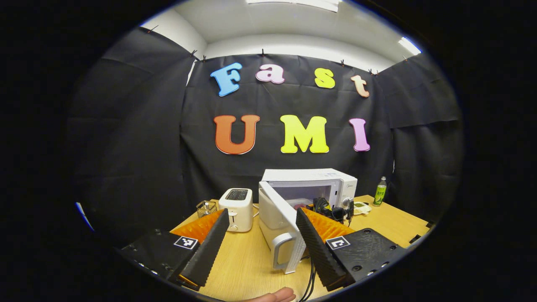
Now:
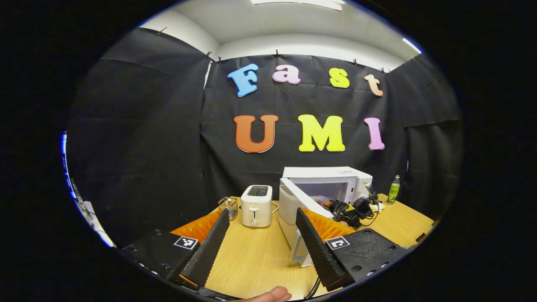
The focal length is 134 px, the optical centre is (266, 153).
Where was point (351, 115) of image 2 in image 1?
[336, 116]
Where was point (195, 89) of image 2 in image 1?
[177, 88]
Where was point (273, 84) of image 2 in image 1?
[256, 83]
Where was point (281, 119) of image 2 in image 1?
[262, 120]
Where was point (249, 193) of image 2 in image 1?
[227, 196]
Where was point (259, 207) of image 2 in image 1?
[238, 211]
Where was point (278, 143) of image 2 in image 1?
[259, 144]
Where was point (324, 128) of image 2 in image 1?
[307, 129]
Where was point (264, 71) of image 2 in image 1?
[247, 70]
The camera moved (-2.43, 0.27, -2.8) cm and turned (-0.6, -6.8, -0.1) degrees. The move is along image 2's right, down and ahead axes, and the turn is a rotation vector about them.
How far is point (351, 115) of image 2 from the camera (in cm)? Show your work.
In image 1: (336, 116)
Lens distortion: too large to triangulate
Depth ≈ 82.3 cm
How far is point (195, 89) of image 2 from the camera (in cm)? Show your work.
In image 1: (177, 88)
Lens distortion: too large to triangulate
Depth ≈ 77.0 cm
